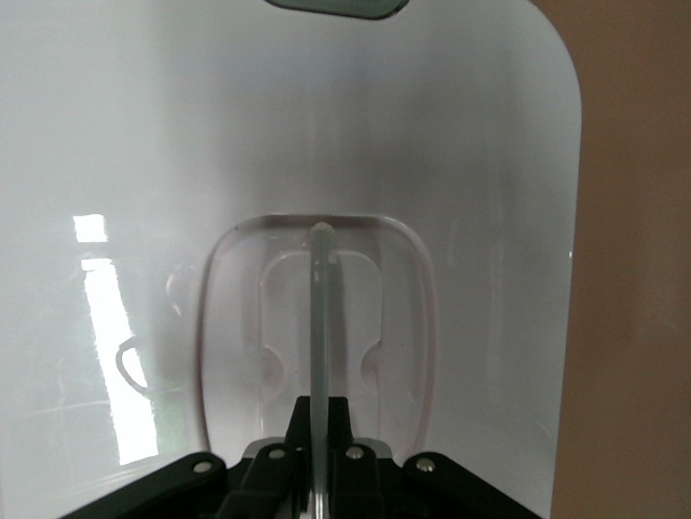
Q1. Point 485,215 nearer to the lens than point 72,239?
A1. no

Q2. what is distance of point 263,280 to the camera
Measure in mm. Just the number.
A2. 190

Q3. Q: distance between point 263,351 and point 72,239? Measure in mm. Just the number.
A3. 92

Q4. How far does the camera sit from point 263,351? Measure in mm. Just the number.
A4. 192

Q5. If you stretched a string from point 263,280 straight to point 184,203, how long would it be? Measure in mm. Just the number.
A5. 48

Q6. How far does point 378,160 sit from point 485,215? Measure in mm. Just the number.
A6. 62

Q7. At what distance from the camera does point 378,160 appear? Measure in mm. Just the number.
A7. 197

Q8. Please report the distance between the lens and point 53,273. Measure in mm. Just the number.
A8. 169

